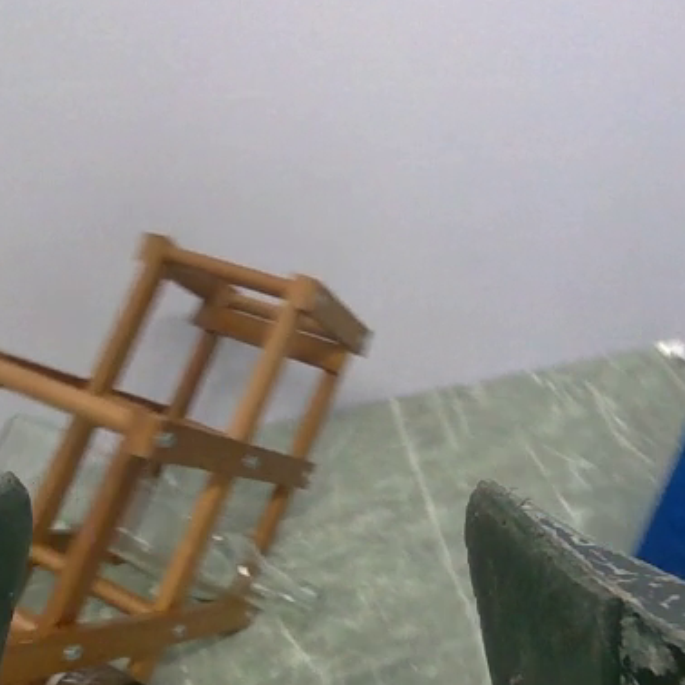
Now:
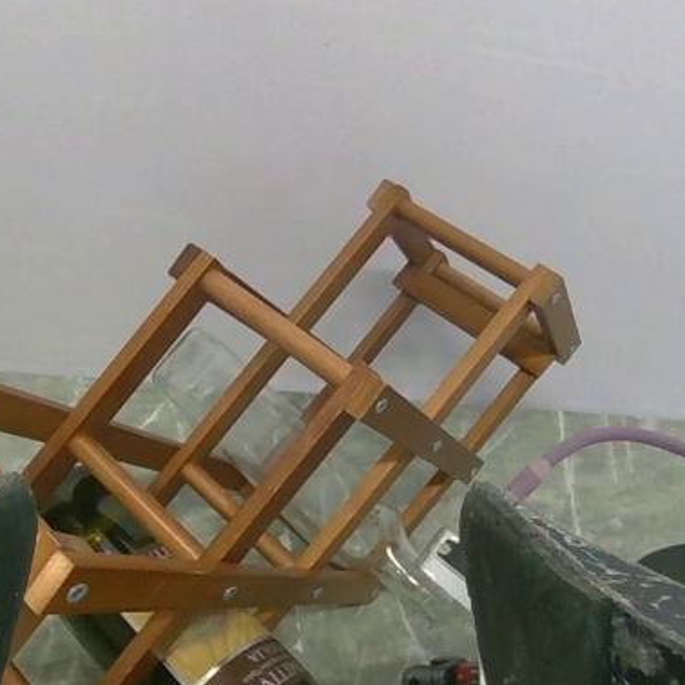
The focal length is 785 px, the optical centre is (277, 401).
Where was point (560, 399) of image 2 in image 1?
[390, 387]
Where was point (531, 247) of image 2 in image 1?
[320, 255]
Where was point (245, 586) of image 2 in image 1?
[89, 641]
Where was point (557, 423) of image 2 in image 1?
[392, 410]
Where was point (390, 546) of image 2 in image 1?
[247, 568]
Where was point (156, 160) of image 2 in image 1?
out of view
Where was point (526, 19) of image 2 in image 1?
[241, 59]
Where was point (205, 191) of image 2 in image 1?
out of view
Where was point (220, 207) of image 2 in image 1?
[12, 294]
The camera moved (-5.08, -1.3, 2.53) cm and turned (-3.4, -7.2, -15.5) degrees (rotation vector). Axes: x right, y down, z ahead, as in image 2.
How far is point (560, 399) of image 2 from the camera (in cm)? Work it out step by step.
Same point in image 1: (390, 387)
Lens distortion: small
With the camera's turn undone = (390, 387) rotated by (3.4, 7.2, 15.5) degrees = (498, 385)
Shift in x = 498 - 560 = -62 px
Pixels from centre = 498 - 277 = 221 px
Depth = (focal length * move right - pixels from centre * move ahead) / shift = (785 * (-5.08) - 221 * 2.53) / (-62) = (-3987.8 - 559.13) / (-62) = -4546.93 / (-62) = 73.3 cm
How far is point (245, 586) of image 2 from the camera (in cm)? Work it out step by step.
Same point in image 1: (89, 641)
Lens distortion: small
With the camera's turn undone = (89, 641) rotated by (3.4, 7.2, 15.5) degrees = (143, 543)
Shift in x = 143 - 245 = -102 px
Pixels from centre = 143 - 277 = -134 px
Depth = (focal length * move right - pixels from centre * move ahead) / shift = (785 * (-5.08) - (-134) * 2.53) / (-102) = (-3987.8 - (-339.02)) / (-102) = -3648.78 / (-102) = 35.8 cm
